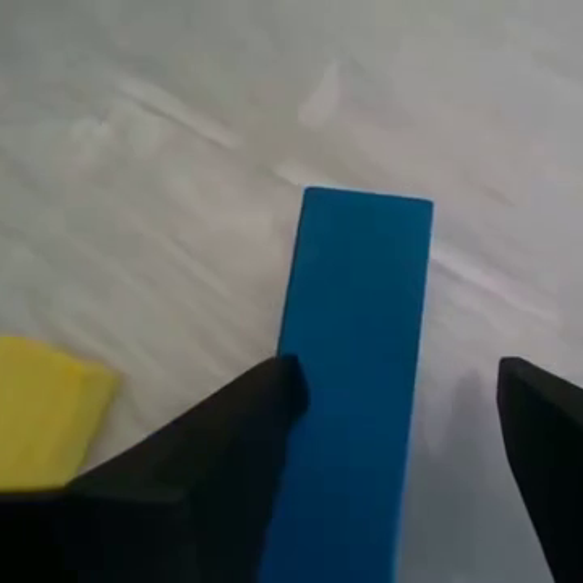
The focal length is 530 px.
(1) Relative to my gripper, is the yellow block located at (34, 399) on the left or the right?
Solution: The yellow block located at (34, 399)? left.
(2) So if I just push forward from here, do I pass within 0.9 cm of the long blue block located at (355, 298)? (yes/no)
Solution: no
